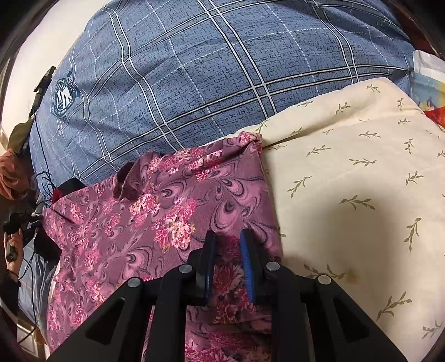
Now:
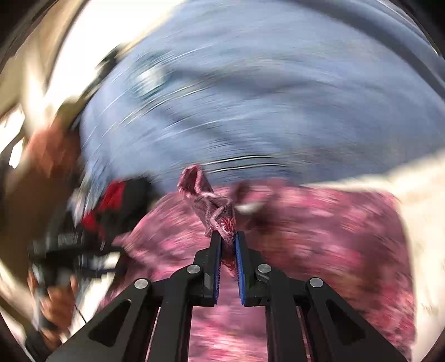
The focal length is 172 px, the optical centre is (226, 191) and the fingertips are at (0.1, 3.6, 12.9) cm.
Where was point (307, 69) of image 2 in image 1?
[159, 51]
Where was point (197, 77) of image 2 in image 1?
[90, 88]
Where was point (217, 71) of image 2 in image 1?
[101, 79]
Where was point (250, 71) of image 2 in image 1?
[122, 70]
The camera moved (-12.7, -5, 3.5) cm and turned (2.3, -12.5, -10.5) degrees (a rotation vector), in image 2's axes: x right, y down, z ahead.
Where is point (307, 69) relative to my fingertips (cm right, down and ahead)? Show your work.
Same point in image 1: (159, 51)
Lens distortion: too large to triangulate
Estimated depth ~ 16.1 cm
Right of the camera ~ 10.5 cm
Down from the camera ~ -15.7 cm
Offset = (right, down, depth) - fingertips = (10.5, -15.7, 16.1) - (0.1, 3.6, 12.9) = (10.4, -19.3, 3.2) cm
Between the fingers? no
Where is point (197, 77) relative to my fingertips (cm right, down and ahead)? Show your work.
Same point in image 1: (90, 88)
Lens distortion: too large to triangulate
Estimated depth ~ 23.2 cm
Right of the camera ~ -4.6 cm
Down from the camera ~ -18.4 cm
Offset = (right, down, depth) - fingertips = (-4.6, -18.4, 23.2) - (0.1, 3.6, 12.9) = (-4.7, -22.0, 10.3) cm
Between the fingers? no
